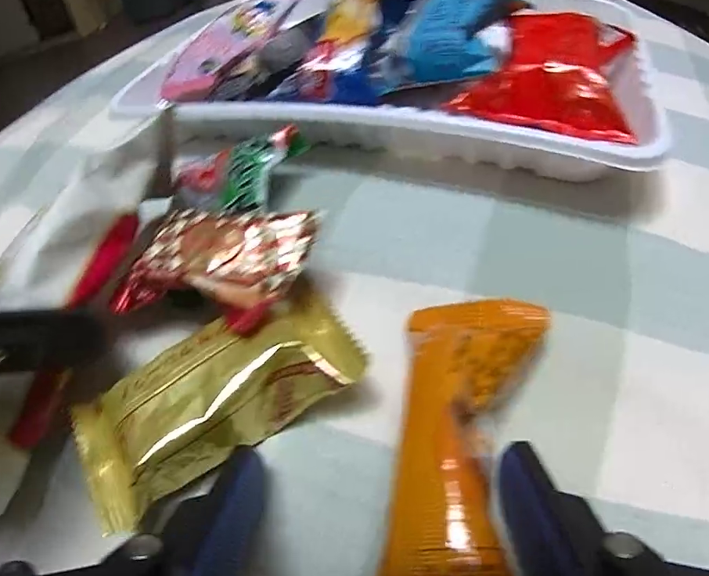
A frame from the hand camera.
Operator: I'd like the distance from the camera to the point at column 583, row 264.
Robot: Its depth is about 15.3 centimeters.
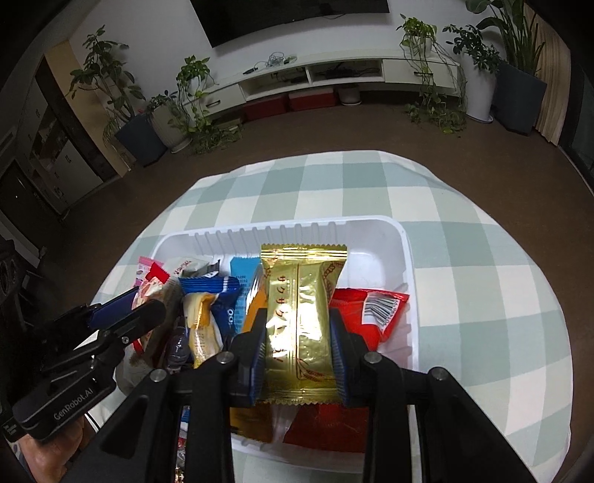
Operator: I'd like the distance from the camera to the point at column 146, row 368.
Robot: Its depth is about 14.7 centimeters.
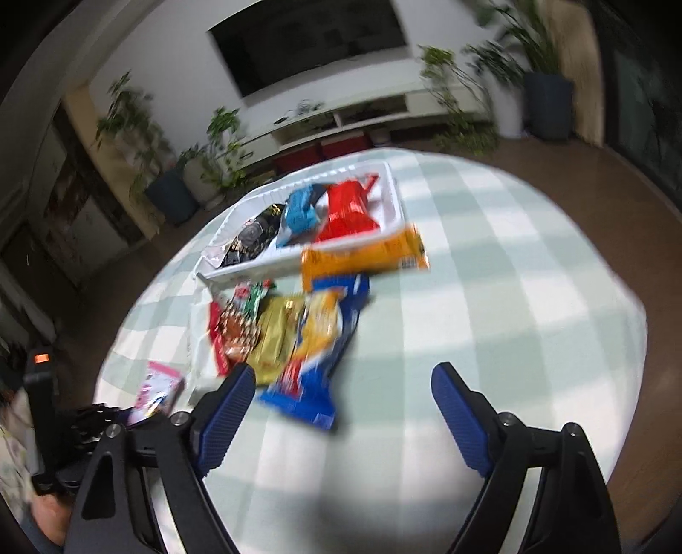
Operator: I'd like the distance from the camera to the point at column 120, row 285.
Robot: Its depth is about 192.5 centimeters.
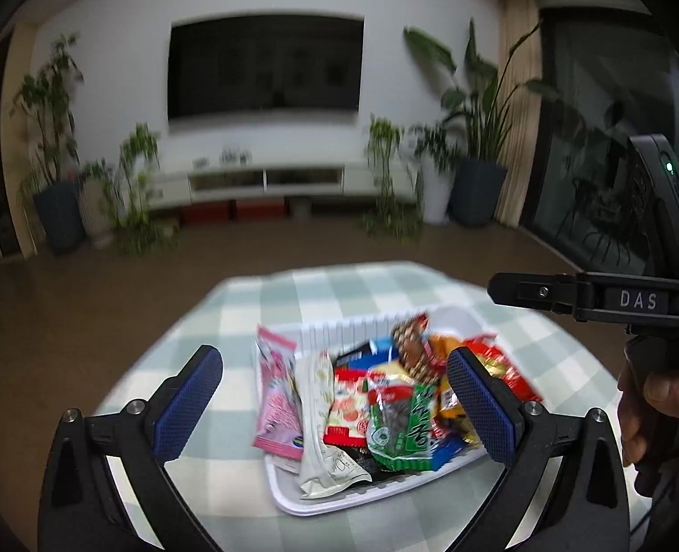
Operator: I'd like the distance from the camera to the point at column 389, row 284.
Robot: Its depth is about 43.9 centimeters.
